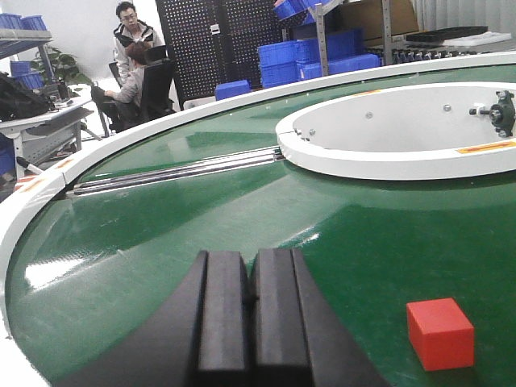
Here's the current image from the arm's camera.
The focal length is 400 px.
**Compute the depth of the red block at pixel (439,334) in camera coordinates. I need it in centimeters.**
28.3 centimeters.

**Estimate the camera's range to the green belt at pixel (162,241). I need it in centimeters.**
57.1 centimeters.

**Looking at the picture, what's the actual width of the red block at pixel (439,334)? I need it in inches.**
1.9 inches.

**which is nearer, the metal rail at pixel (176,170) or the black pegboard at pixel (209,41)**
The metal rail.

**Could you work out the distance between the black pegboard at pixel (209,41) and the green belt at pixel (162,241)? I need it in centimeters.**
421.5 centimeters.

